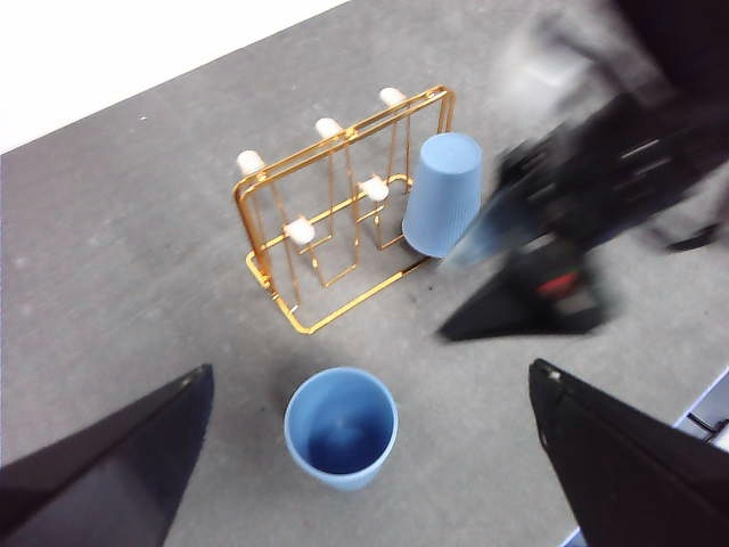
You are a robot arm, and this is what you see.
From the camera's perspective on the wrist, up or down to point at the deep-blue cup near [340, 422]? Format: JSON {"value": "down"}
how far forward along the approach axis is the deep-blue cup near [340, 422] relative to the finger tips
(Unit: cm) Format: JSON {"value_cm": 27.3}
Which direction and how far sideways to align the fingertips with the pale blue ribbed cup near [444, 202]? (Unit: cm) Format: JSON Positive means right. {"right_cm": 6.8}
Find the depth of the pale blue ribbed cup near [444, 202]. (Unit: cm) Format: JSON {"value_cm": 48.8}
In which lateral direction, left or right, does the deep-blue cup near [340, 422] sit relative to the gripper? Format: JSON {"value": "left"}
